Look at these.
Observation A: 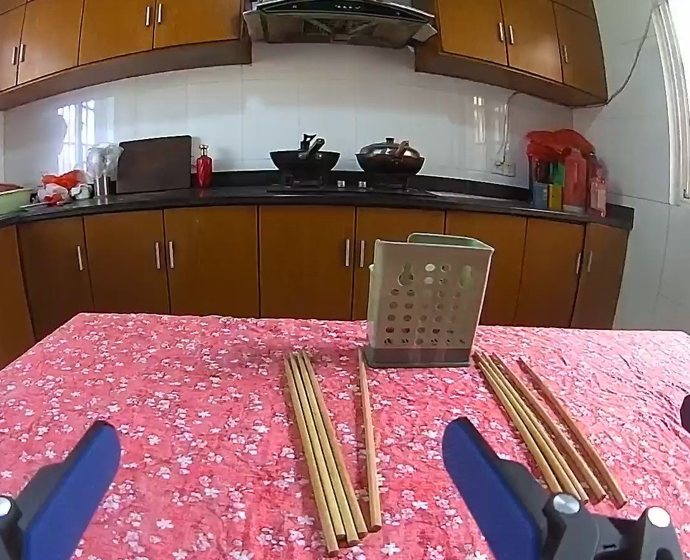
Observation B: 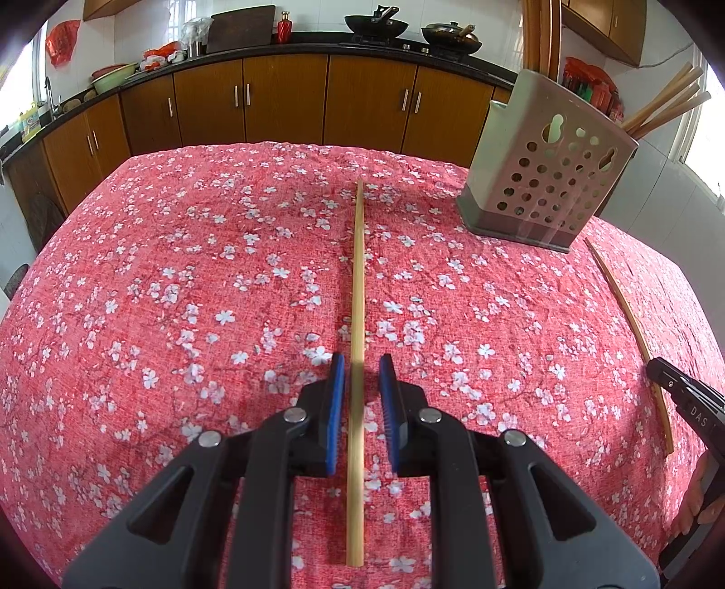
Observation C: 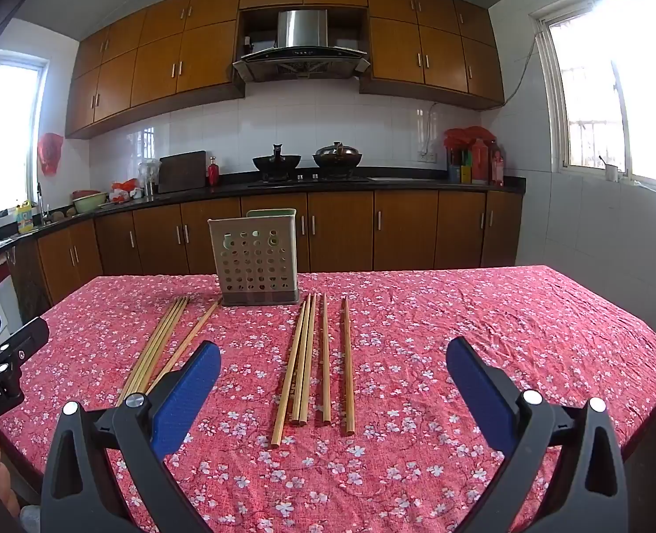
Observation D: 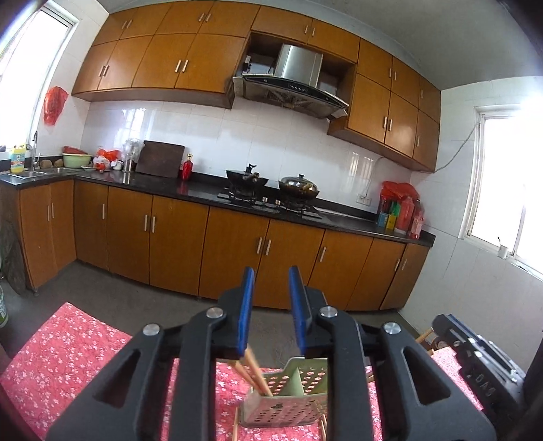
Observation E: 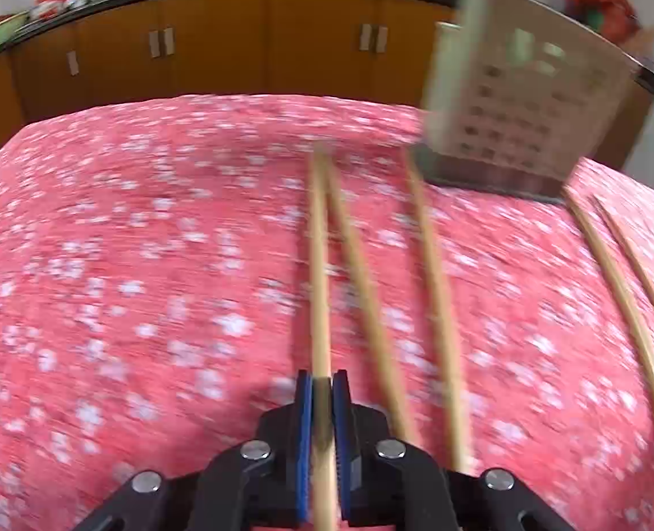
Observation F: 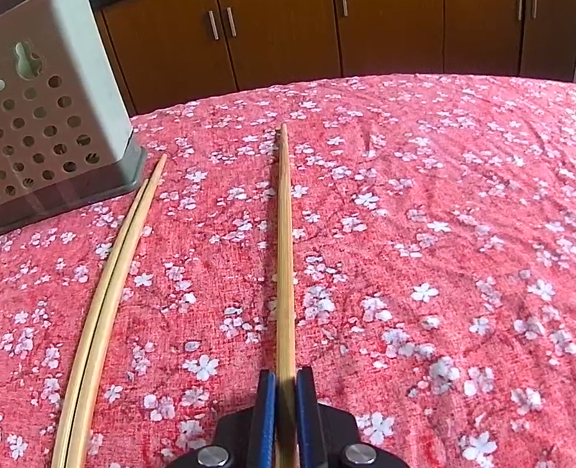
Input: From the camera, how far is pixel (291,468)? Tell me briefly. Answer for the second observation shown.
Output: It's about 0.06 m away.
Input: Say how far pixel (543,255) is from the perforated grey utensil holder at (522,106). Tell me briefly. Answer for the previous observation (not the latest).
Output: I'd say 0.10 m.
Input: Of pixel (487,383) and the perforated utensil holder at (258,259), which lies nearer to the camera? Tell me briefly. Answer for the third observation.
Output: Pixel (487,383), it seems.
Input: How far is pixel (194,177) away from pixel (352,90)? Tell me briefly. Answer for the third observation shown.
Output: ~1.41 m
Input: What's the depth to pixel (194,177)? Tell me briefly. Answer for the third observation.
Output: It's 1.85 m away.
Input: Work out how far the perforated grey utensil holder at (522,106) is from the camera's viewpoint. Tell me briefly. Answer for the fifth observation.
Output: About 0.19 m.
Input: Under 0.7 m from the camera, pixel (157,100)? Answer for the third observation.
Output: no
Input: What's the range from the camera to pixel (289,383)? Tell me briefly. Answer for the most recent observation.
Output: It's about 0.12 m away.
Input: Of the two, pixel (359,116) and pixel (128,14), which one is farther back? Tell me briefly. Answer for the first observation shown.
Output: Pixel (359,116), by depth.
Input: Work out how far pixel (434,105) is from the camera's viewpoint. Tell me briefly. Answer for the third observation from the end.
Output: Pixel (434,105) sits about 1.47 m away.
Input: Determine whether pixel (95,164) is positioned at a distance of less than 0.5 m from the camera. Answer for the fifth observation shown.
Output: yes
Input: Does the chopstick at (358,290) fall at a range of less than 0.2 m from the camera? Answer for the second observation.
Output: yes
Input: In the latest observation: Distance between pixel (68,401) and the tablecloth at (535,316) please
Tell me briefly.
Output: 0.20 m
